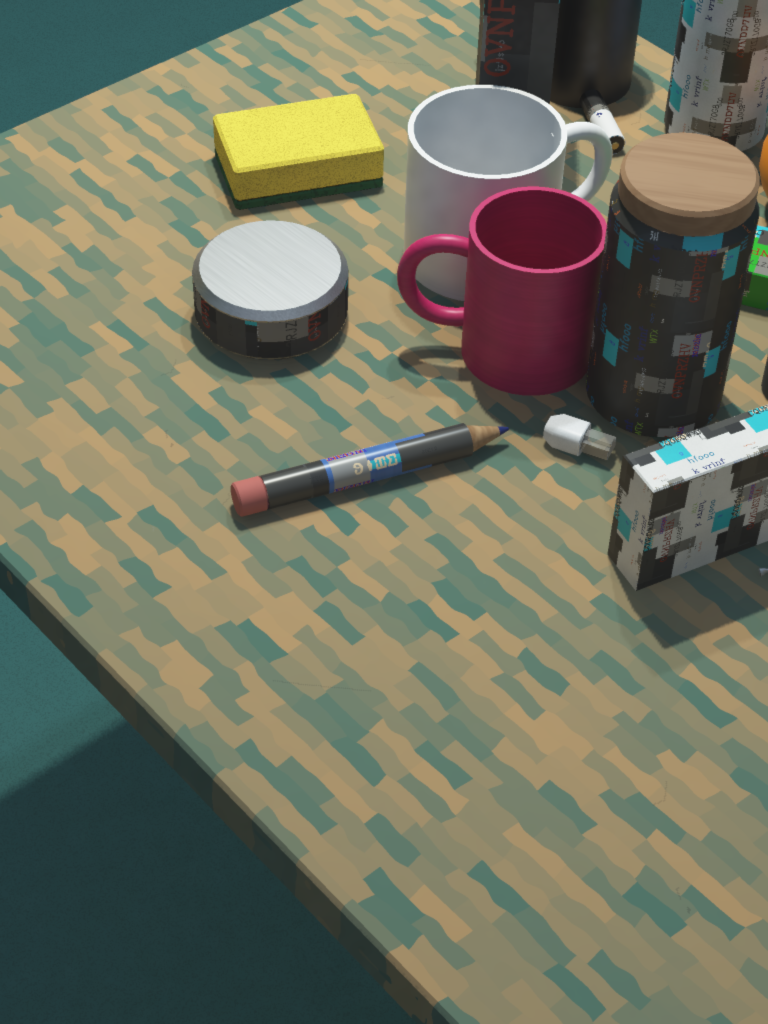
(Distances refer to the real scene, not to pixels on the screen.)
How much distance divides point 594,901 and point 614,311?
0.303 meters

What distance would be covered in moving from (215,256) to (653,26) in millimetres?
1517

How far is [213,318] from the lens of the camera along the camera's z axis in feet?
3.368

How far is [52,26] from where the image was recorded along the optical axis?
2.388 metres

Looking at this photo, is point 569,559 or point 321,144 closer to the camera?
point 569,559

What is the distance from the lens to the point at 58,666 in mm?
1686

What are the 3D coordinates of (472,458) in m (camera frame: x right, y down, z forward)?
(0.046, -0.028, 0.989)

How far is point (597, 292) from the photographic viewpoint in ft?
3.267

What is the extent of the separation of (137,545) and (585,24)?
454 millimetres

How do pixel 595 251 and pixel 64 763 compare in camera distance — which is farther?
pixel 64 763

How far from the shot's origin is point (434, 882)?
812mm

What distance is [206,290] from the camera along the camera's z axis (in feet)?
3.360

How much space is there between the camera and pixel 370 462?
0.962 m

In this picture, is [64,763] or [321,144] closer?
[321,144]

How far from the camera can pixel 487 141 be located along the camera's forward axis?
3.595ft

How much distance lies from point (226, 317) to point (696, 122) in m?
0.333

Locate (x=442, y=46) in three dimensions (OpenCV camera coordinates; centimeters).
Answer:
(3.8, -30.5, 125.2)
